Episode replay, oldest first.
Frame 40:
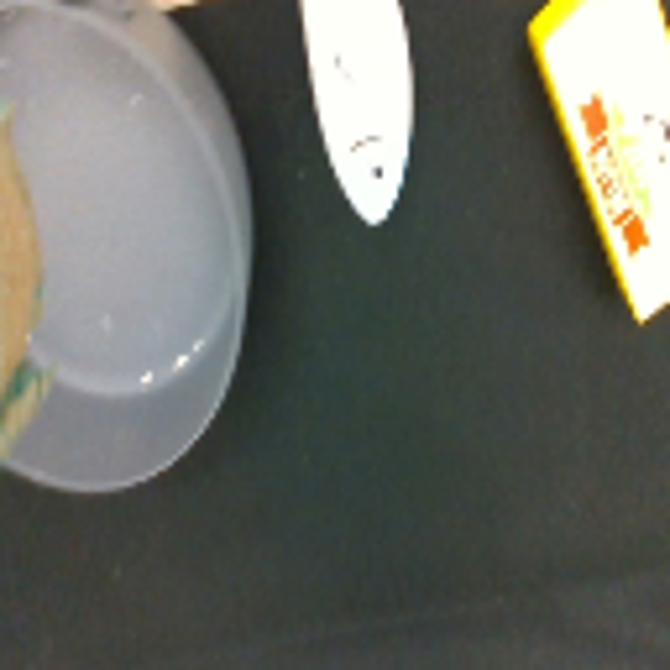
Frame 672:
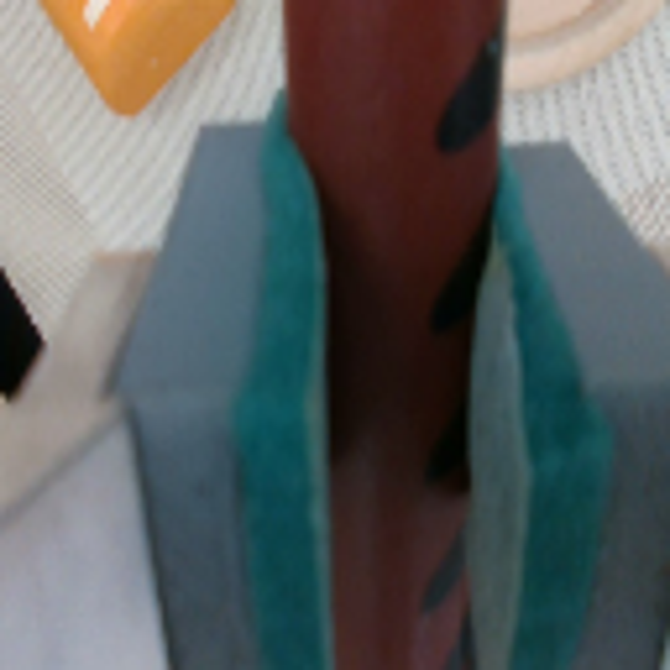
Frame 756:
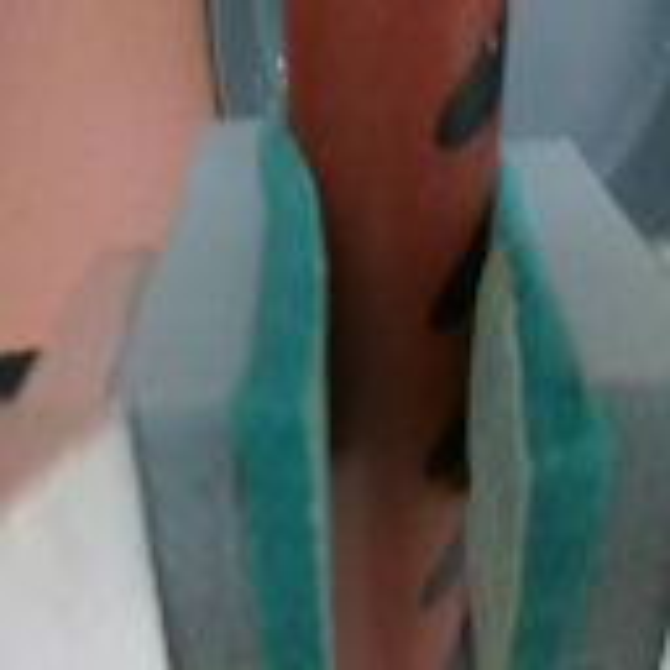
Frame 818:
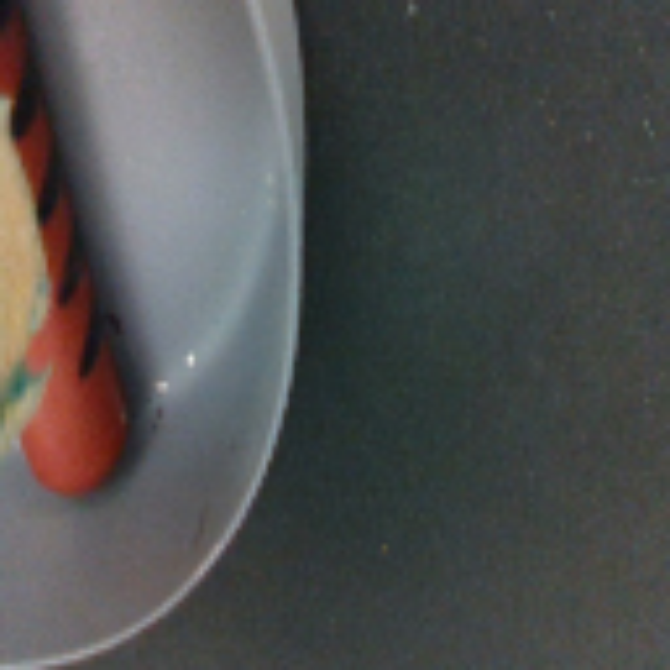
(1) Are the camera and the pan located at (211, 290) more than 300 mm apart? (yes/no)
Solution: No
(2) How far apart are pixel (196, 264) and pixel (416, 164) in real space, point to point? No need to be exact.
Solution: 44 mm
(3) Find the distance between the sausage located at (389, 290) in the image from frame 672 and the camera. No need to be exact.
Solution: 77 mm
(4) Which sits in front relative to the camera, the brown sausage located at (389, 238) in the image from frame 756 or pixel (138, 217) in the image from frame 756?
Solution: The brown sausage located at (389, 238) in the image from frame 756
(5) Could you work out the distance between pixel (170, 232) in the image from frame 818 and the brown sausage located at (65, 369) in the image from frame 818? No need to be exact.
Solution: 26 mm
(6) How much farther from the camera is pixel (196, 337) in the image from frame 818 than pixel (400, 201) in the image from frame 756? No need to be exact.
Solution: 57 mm
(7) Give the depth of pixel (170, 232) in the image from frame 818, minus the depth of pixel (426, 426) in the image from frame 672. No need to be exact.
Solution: 36 mm
